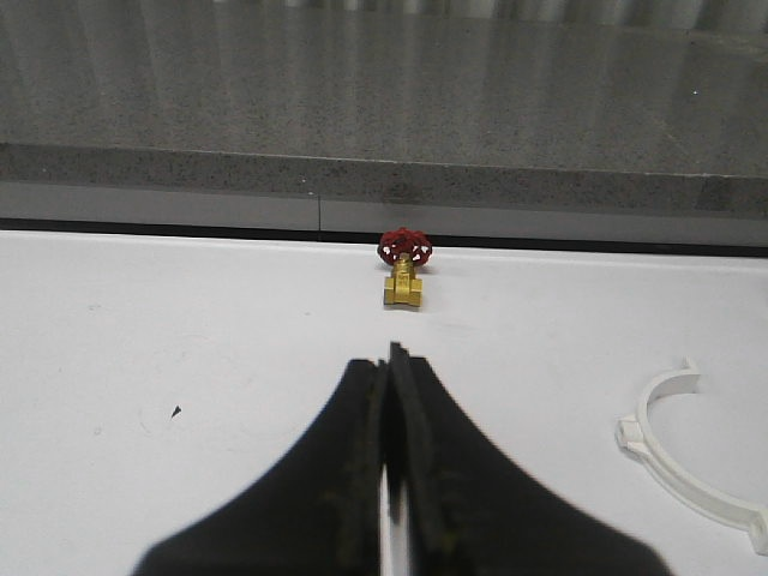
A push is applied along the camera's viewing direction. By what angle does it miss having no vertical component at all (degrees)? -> 38°
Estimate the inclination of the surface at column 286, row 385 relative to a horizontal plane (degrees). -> 0°
